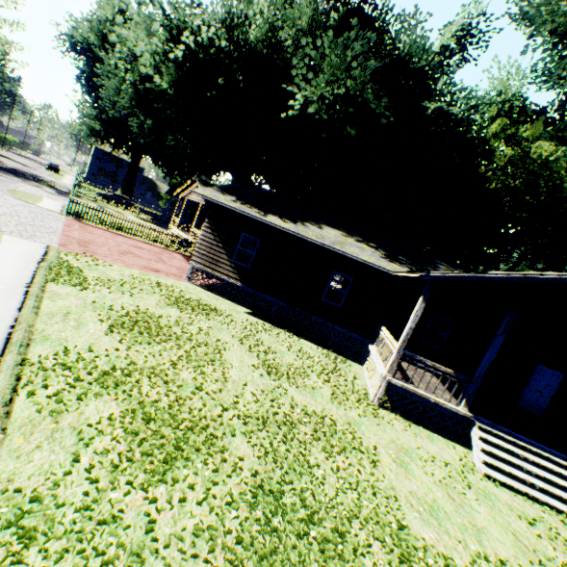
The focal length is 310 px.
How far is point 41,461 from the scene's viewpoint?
3828 millimetres

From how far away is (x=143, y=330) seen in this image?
8.64m

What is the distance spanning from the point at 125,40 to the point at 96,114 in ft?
138

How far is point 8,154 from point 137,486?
254 feet

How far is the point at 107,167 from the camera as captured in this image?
67125mm

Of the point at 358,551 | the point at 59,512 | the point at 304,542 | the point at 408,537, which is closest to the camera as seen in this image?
the point at 59,512

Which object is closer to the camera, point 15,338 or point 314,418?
point 15,338

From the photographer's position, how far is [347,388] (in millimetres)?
10612

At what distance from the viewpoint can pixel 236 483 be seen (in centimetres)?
469

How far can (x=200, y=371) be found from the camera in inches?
301

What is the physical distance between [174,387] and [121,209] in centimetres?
4221

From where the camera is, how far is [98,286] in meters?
10.6

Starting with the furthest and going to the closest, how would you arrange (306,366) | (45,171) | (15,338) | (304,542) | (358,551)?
(45,171)
(306,366)
(15,338)
(358,551)
(304,542)

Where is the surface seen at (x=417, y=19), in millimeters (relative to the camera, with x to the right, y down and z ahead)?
(10056, -19766, 23784)

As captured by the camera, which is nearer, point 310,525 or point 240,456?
point 310,525

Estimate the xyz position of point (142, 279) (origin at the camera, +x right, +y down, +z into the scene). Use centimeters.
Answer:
(-603, -14, 1320)

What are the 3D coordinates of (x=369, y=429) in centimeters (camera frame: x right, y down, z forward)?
(233, 399, 827)

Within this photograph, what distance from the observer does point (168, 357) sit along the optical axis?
773 centimetres

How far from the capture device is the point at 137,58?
838 inches

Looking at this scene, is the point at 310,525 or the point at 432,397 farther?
the point at 432,397

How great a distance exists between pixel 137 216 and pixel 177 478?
42920 mm

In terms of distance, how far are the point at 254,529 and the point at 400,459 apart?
4757 millimetres

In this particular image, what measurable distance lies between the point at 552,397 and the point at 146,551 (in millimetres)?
17113
